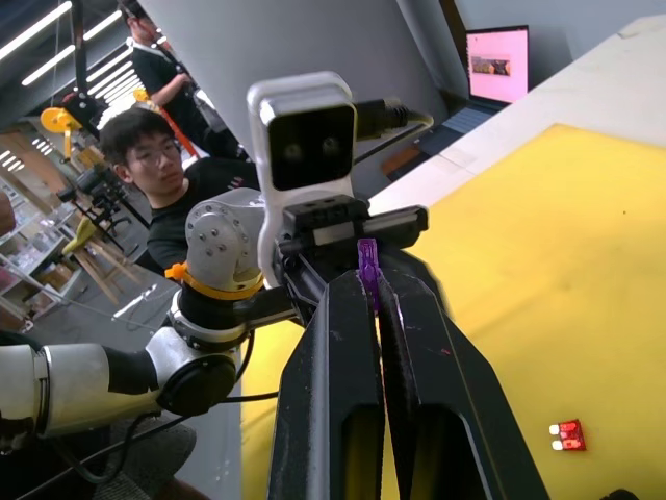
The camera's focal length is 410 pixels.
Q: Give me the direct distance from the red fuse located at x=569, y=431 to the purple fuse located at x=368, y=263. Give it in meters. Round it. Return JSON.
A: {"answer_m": 0.23}
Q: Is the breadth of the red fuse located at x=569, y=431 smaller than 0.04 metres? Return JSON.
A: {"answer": true}
